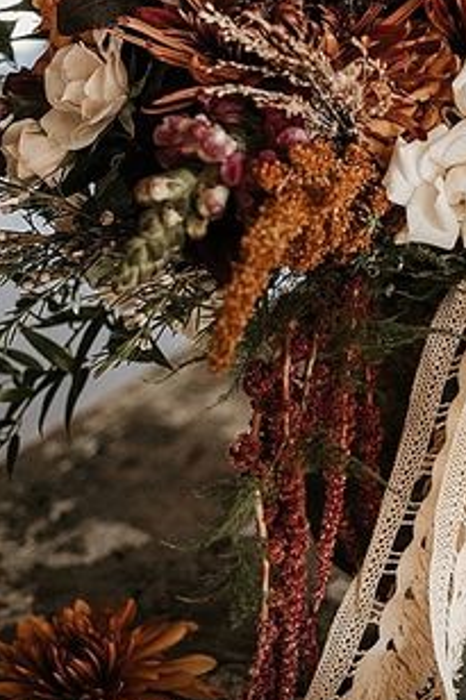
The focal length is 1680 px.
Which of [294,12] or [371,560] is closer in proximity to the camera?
[294,12]

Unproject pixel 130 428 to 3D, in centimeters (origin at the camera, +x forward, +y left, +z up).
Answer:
(160, 10, -7)

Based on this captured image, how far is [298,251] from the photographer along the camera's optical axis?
856 mm

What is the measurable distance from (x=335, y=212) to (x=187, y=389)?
87cm

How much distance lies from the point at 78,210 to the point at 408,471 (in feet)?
0.82

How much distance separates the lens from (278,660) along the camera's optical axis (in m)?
1.07

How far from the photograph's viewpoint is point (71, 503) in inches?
56.2

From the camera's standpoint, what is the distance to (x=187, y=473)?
4.90 feet

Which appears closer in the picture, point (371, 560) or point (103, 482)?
point (371, 560)

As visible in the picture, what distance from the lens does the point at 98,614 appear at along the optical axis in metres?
1.17

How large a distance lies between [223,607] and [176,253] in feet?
1.43

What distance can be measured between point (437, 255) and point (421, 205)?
0.08m

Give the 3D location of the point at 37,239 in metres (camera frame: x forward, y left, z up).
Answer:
(0.98, 0.11, 0.06)

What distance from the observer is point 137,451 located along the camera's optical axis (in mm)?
1546

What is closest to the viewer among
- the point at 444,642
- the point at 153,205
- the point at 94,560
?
the point at 153,205

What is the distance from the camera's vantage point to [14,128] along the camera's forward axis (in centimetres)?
95

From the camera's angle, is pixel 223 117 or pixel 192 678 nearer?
pixel 223 117

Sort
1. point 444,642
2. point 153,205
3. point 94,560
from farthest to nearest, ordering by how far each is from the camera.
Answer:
point 94,560
point 444,642
point 153,205

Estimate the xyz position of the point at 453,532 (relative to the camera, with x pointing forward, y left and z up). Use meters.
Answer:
(0.99, -0.13, -0.11)

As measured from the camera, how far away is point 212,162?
0.84 metres

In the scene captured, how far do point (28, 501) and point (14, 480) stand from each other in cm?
6

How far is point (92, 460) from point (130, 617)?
40cm

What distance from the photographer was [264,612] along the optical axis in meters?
1.06
